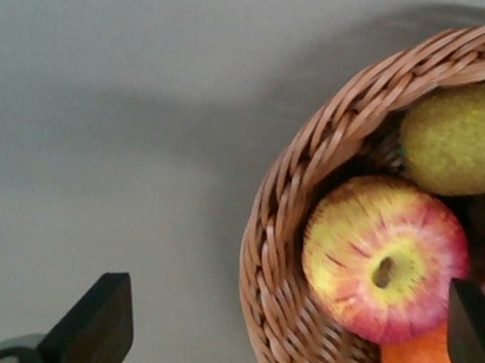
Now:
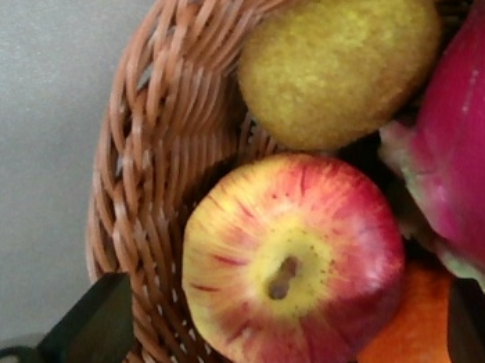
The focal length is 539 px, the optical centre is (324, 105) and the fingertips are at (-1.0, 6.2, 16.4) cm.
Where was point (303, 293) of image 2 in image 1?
[395, 289]
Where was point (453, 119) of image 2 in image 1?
out of view
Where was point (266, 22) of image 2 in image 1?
[449, 102]
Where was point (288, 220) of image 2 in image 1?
[406, 239]
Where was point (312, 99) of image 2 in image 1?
[460, 171]
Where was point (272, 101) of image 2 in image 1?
[430, 158]
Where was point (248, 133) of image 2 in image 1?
[382, 148]
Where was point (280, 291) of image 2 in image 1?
[381, 282]
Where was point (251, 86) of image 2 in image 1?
[420, 140]
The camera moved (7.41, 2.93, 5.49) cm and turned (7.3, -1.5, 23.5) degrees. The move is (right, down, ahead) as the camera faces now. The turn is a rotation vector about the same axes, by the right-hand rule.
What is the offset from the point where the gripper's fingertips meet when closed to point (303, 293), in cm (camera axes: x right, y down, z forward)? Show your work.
In image 1: (395, 289)
Lens distortion: small
Corrected for the turn = (395, 289) rotated by (-7.3, 1.5, -23.5) degrees = (499, 319)
Disparity in x = 499 - 303 = 196 px
Pixels from centre = 499 - 324 = 175 px
Depth = (focal length × move right - pixels from centre × move ahead) / disparity = (539 × 7.41 - 175 × 5.49) / 196 = (3993.99 - 960.75) / 196 = 3033.24 / 196 = 15.5 cm
Right of the camera = (x - centre x) × depth / focal length = (303 - 324) × 15.5 / 539 = -0.6 cm
Down from the camera = (y - centre y) × depth / focal length = (293 - 105) × 15.5 / 539 = 5.4 cm
Offset = (right, down, depth) - fingertips = (-0.6, 5.4, 15.5) - (-1.0, 6.2, 16.4) = (0.4, -0.8, -0.9) cm
Would the fingertips close on that exact spot? yes
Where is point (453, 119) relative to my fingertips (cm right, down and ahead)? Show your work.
In image 1: out of view, so can't triangulate
Depth ≈ 14.6 cm
Right of the camera = (x - centre x) × depth / focal length = (453 - 324) × 14.6 / 539 = 3.5 cm
Down from the camera = (y - centre y) × depth / focal length = (119 - 105) × 14.6 / 539 = 0.4 cm
Offset = (right, down, depth) - fingertips = (3.5, 0.4, 14.6) - (-1.0, 6.2, 16.4) = (4.5, -5.8, -1.8) cm
Would the fingertips close on that exact spot? no
